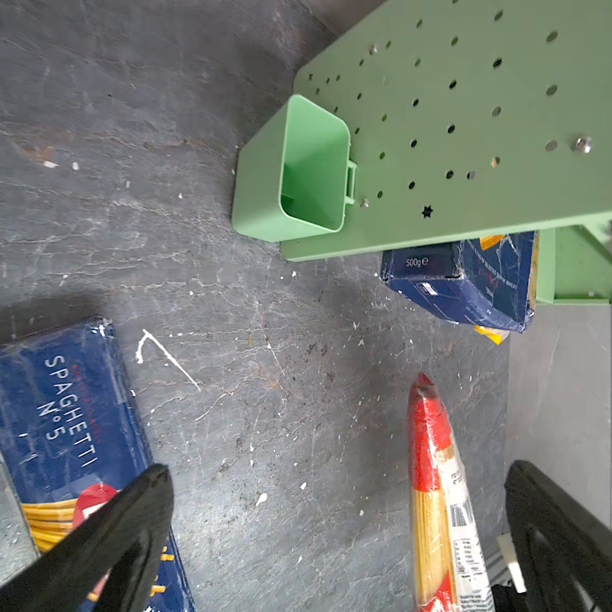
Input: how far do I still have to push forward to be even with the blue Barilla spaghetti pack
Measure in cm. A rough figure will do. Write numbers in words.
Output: Ten centimetres.
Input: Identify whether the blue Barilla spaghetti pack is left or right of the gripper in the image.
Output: Left.
